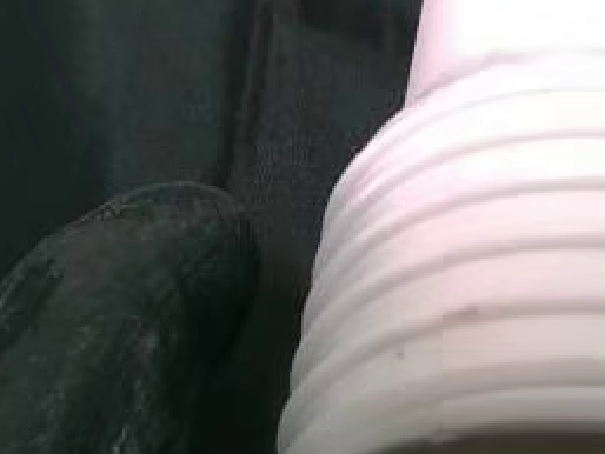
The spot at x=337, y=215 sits 7.9 cm from the camera.
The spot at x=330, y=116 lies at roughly 14.2 cm from the camera.
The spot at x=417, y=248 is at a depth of 6.6 cm.
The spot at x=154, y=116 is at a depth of 14.6 cm.
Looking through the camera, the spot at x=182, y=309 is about 7.7 cm away.
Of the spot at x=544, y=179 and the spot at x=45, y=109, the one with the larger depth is the spot at x=45, y=109.
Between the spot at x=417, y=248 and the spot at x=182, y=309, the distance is 2.1 cm.
